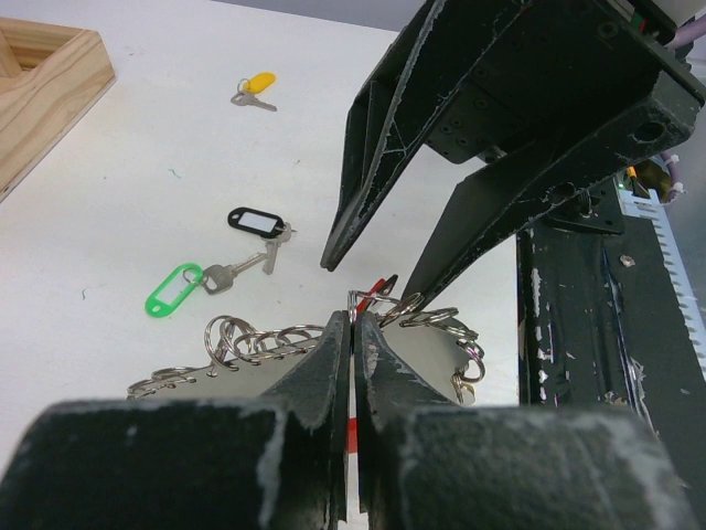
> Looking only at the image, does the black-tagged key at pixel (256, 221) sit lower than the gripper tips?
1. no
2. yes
1
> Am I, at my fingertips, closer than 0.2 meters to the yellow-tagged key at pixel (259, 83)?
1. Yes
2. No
2
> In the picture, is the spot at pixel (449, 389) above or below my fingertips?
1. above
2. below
2
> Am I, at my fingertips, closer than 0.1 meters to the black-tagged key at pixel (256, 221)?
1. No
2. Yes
1
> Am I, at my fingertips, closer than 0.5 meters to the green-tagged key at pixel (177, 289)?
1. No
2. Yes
2
